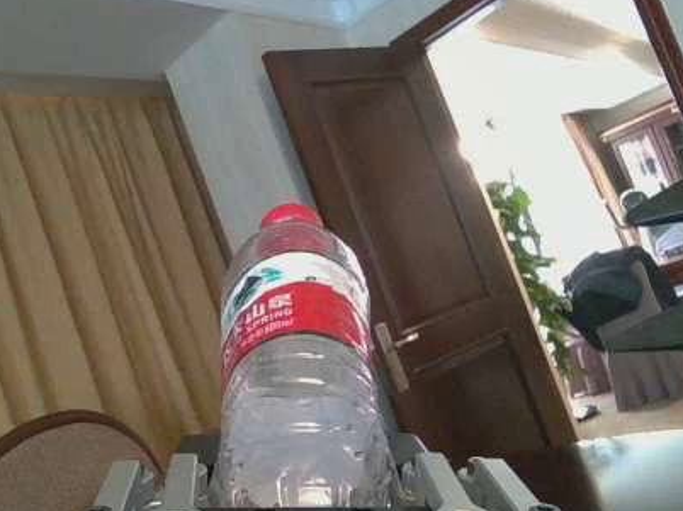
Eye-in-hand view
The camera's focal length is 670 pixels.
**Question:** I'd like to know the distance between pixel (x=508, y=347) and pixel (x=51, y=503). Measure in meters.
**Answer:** Roughly 1.723 meters.

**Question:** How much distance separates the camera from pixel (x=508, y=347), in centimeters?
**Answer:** It's roughly 260.0 centimeters from the lens.

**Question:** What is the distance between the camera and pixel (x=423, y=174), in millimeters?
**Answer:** The depth is 2599 millimeters.

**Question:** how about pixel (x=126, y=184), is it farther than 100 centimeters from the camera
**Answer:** Yes

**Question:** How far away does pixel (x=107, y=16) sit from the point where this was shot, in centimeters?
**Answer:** Close to 216.2 centimeters.

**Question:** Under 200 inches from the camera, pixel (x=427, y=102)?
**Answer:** Yes

